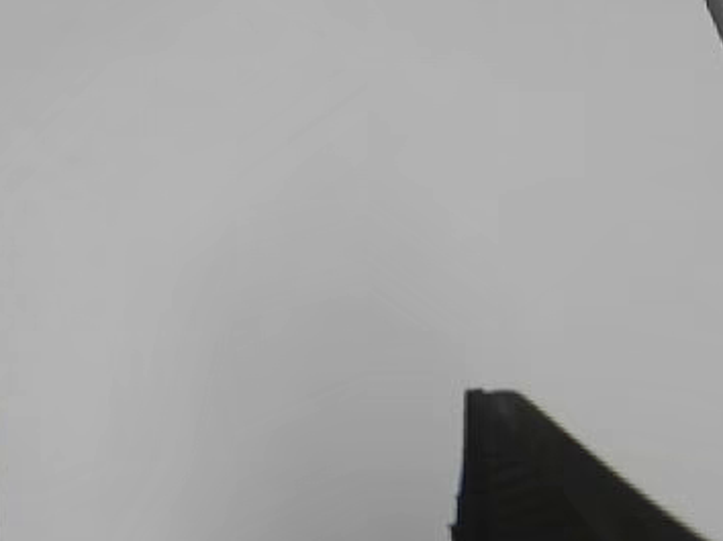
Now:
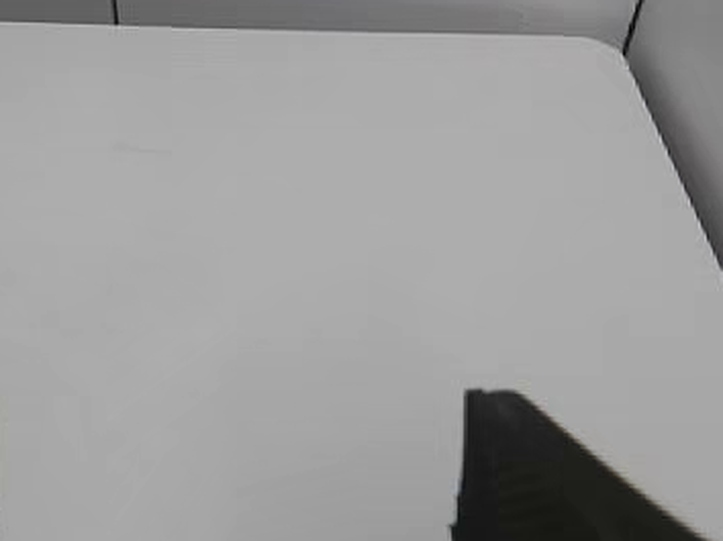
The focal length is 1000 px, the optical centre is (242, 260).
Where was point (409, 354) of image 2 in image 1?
[388, 76]
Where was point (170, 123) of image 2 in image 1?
out of view
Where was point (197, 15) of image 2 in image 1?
out of view
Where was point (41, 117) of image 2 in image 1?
out of view
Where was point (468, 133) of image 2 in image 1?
out of view
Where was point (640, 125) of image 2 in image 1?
out of view
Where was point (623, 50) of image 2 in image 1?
out of view
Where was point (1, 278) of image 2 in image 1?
out of view
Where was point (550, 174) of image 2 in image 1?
out of view
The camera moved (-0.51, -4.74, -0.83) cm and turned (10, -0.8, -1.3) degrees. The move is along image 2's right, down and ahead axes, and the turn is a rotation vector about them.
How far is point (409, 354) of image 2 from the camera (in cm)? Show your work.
In image 1: (388, 76)
Lens distortion: small
With the camera's turn undone = (388, 76) rotated by (-10, 0.8, 1.3) degrees = (402, 256)
Parallax in y = 256 − 354 = -98 px
Pixels from centre = 256 − 260 = -4 px
Depth = (focal length × move down − pixels from centre × move ahead) ÷ parallax = (1000 × (-4.74) − (-4) × (-0.83)) ÷ (-98) = (-4740 − 3.32) ÷ (-98) = -4743.32 ÷ (-98) = 48.4 cm
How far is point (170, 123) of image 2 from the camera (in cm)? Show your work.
In image 1: out of view, so can't triangulate
Estimated depth ≈ 61.3 cm
